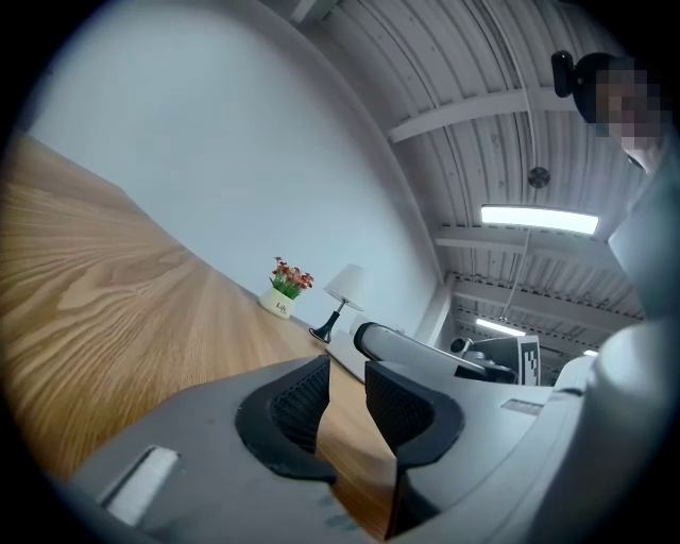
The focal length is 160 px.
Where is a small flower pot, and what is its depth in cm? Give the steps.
Position in the image: (272, 301)
Opposite edges: (262, 294), (292, 312)
Size in the image = √((292 − 262)² + (312 − 294)²) = 35 px
Actual size ≈ 12.3 cm
Depth = focal length × actual size ÷ size in the image = 160 × 12.3 ÷ 35 = 56.2 cm
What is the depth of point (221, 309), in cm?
26.6
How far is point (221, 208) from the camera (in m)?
0.795
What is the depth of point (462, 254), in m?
2.509
